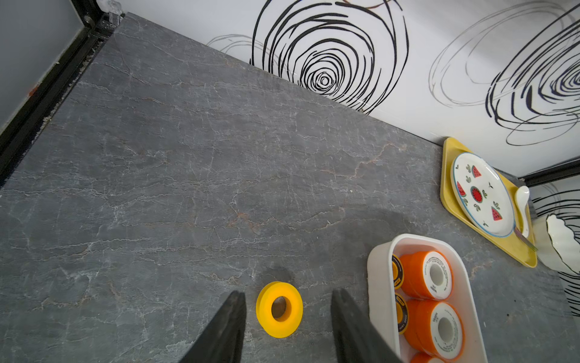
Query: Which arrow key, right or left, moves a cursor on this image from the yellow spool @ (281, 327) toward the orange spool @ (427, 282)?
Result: right
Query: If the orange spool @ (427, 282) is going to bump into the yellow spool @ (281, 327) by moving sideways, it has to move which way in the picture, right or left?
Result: left
